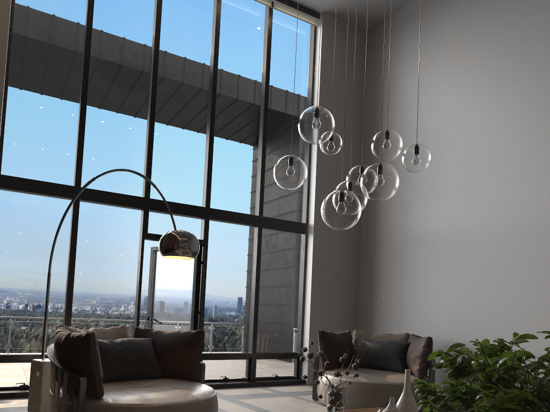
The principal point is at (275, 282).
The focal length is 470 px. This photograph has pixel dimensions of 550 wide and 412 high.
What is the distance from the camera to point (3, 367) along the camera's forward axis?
213 inches

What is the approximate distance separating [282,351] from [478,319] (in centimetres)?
291

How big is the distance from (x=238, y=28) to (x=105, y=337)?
520 centimetres

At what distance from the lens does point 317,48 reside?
25.0 feet

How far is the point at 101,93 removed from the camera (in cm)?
605

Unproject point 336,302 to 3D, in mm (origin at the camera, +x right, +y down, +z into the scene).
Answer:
(986, 327, 7538)

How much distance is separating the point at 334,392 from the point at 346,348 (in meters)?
3.12

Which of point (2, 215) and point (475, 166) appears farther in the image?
point (475, 166)

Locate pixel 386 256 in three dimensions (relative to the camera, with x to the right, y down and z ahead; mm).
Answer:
(1724, -399, 7272)

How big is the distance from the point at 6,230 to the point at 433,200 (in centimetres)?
546

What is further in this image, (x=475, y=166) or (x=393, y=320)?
(x=393, y=320)

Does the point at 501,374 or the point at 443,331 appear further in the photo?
the point at 443,331

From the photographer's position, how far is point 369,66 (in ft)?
26.1

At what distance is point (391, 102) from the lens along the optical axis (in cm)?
741

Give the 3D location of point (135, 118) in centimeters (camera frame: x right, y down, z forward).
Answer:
(-186, -218, 626)

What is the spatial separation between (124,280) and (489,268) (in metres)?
4.59

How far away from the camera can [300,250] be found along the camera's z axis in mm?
7537

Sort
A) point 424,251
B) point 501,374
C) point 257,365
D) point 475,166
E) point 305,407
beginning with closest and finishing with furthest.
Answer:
point 501,374 → point 305,407 → point 475,166 → point 424,251 → point 257,365

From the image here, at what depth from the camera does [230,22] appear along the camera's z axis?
276 inches

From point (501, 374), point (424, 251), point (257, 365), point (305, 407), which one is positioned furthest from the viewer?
point (257, 365)

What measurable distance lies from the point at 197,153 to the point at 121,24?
1882mm

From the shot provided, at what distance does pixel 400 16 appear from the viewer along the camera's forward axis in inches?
291

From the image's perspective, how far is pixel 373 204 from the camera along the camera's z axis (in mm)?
7628
